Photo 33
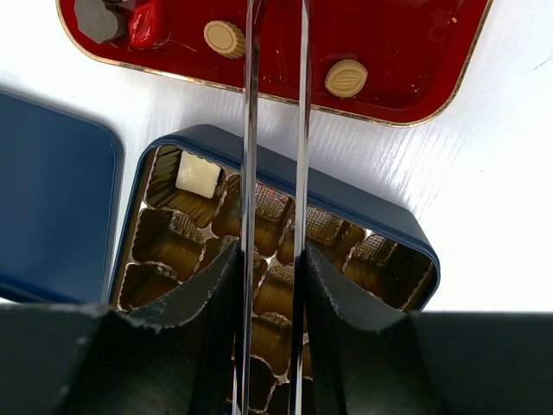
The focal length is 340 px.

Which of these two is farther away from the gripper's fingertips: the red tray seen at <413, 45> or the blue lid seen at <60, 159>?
the blue lid

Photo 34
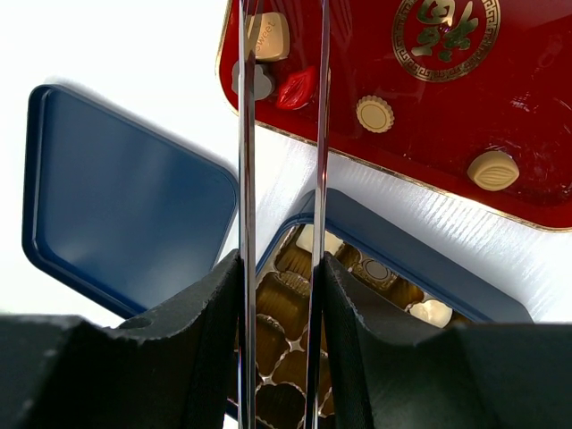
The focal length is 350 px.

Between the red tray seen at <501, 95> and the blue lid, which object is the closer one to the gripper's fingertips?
the red tray

